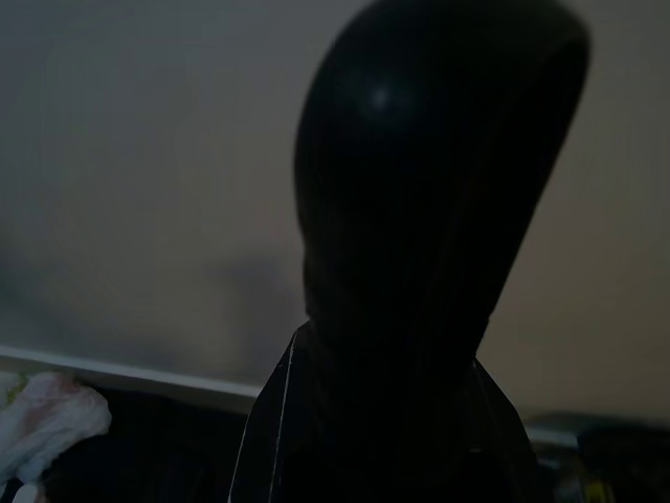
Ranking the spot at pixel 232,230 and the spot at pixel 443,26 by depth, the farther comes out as the spot at pixel 232,230.
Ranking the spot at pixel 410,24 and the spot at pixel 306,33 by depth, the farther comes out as the spot at pixel 306,33.
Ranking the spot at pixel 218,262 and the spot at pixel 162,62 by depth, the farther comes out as the spot at pixel 218,262.
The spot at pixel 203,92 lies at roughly 10.8in from the camera.
